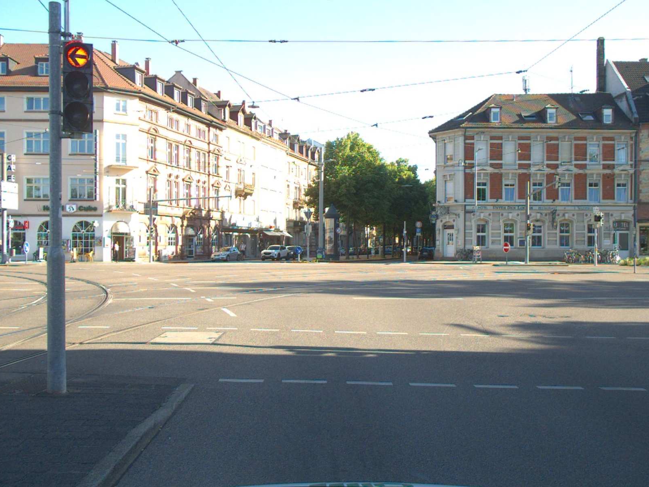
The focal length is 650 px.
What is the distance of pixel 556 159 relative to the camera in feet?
190

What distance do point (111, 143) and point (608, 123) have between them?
144 feet

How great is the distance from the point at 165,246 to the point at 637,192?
43.9m

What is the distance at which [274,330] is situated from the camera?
34.9 ft

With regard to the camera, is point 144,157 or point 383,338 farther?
point 144,157

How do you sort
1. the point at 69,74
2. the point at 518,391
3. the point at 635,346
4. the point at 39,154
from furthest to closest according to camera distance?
the point at 39,154
the point at 635,346
the point at 518,391
the point at 69,74

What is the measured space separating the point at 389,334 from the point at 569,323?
3.92 meters

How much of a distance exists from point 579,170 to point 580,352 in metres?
52.9

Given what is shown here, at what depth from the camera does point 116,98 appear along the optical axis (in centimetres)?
5759

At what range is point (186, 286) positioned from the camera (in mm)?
19961

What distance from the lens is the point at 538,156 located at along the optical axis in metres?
58.1

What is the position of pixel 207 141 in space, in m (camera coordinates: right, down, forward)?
(-13.05, -10.85, 72.74)

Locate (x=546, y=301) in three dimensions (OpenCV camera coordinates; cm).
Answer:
(560, 139, 1645)

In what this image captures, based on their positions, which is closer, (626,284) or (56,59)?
(56,59)

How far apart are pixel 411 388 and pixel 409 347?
7.91 ft

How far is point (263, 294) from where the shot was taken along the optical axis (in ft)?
57.1

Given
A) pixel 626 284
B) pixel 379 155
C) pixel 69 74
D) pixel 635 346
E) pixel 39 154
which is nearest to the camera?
pixel 69 74

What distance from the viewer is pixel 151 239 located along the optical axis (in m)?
57.8

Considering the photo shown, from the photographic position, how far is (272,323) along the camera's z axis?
450 inches

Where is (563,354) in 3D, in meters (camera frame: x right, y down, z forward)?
(3.27, 1.45, 8.98)

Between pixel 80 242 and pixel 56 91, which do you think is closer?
pixel 56 91

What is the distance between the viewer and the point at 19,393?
6179 mm

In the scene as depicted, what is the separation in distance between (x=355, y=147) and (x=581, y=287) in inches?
1969
